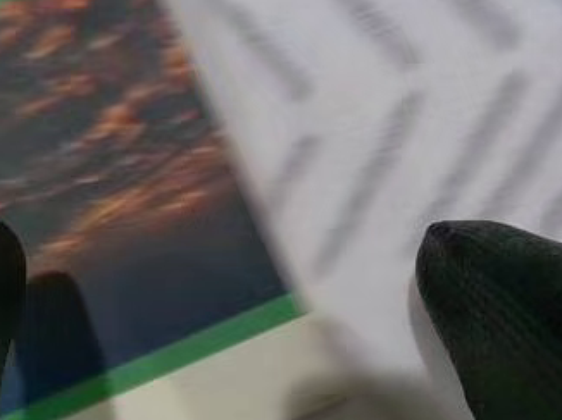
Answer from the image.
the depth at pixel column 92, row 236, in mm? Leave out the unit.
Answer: 126
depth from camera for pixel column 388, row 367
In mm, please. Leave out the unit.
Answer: 126
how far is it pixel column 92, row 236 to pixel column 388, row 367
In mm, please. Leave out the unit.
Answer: 58
